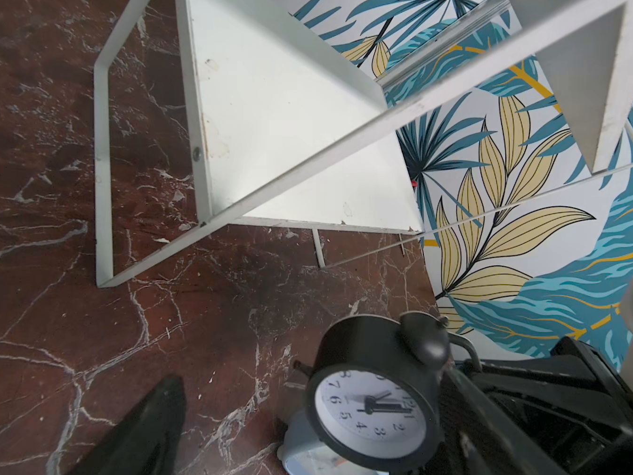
How much farther forward along the approach axis is the black clock at x=379, y=358 than the fingertips? (Unit: meters) Just the number. 0.067
If I wanted my jaws lined up with the black clock at x=379, y=358, how far would I slide sideways? (Unit: meters) Just the number. Use signs: + is right. 0.041
